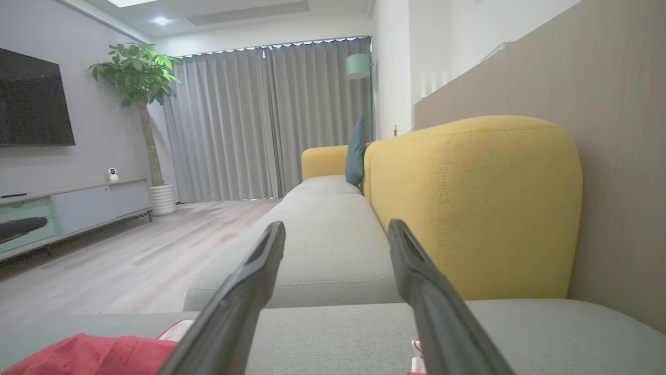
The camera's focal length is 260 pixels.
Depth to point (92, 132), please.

2.6 m

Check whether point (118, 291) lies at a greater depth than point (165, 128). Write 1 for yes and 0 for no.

0

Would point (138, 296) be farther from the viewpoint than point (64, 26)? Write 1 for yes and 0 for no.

0

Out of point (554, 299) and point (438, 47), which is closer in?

point (554, 299)

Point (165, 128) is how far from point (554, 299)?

4.4 m

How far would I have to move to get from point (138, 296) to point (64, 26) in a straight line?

2.9 m

